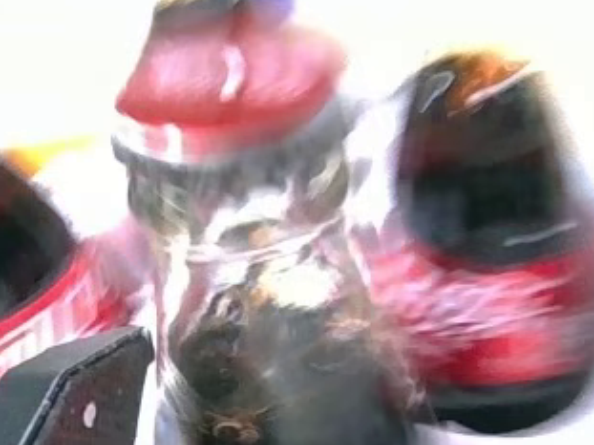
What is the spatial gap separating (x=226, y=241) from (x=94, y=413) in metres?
0.04

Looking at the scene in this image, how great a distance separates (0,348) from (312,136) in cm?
11.3

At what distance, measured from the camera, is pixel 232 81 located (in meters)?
0.10

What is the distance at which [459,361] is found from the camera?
186 mm

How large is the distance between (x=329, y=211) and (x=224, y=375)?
0.03m

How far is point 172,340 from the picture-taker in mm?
117

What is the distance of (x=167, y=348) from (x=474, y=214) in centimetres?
8.6

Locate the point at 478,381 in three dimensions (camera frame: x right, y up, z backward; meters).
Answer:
(0.045, -0.040, -0.185)

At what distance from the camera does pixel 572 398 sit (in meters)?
0.18

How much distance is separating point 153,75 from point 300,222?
0.03 m

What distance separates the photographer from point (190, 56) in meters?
0.10

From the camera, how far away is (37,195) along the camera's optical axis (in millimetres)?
184

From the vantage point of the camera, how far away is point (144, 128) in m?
0.10

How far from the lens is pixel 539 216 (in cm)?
17.5

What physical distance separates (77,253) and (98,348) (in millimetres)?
110

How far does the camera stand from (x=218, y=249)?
10.7cm

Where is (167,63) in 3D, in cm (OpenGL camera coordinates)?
(-1.7, 2.1, -10.3)

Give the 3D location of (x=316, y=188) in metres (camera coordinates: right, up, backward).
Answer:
(0.003, 0.005, -0.107)
